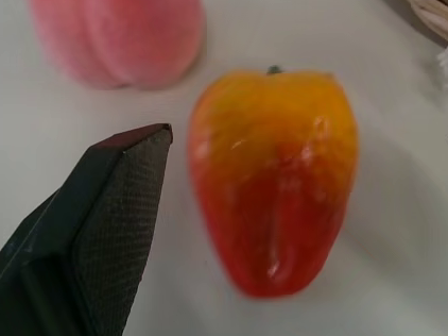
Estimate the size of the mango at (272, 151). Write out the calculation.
Physical size: about 6.7 cm
Opposite edges: (272, 71), (272, 297)
Size in pixels = 297 - 71 = 226 px
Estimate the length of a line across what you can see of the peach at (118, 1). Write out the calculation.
Physical size: about 6.4 cm
Opposite edges: (28, 0), (202, 3)
Size in pixels = sqrt((202 - 28)^2 + (3 - 0)^2) = 174 px
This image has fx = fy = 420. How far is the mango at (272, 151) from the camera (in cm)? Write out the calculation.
Distance = focal length * physical size / size in pixels = 420 * 6.7 / 226 = 12.5 cm
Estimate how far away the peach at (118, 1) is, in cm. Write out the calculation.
Distance = focal length * physical size / size in pixels = 420 * 6.4 / 174 = 15.4 cm
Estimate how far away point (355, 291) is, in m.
0.13
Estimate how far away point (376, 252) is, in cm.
13.5
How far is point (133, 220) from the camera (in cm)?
7.9
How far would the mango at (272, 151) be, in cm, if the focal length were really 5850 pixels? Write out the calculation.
Distance = focal length * physical size / size in pixels = 5850 * 6.7 / 226 = 173.4 cm
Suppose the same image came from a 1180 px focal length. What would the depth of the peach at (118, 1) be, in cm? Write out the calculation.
Distance = focal length * physical size / size in pixels = 1180 * 6.4 / 174 = 43.4 cm
